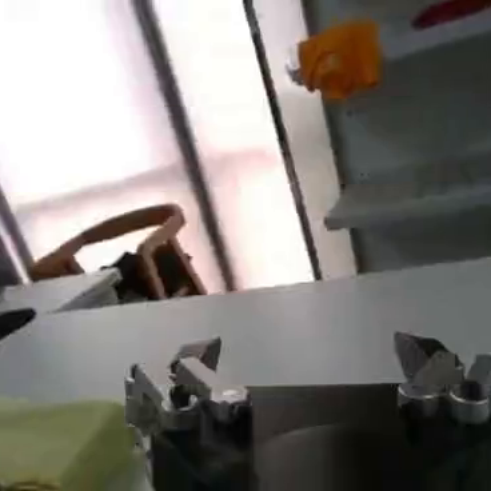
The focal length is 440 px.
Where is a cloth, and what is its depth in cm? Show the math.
Pixel: (340, 60)
Edges: (301, 66), (380, 56)
Size in the image = √((380 - 301)² + (66 - 56)²) = 80 px
True size ≈ 18.0 cm
Distance from the camera = focal length × true size / size in the image = 440 × 18.0 / 80 = 99.0 cm
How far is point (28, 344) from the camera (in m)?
0.67
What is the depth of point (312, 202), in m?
1.62
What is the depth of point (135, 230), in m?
2.00
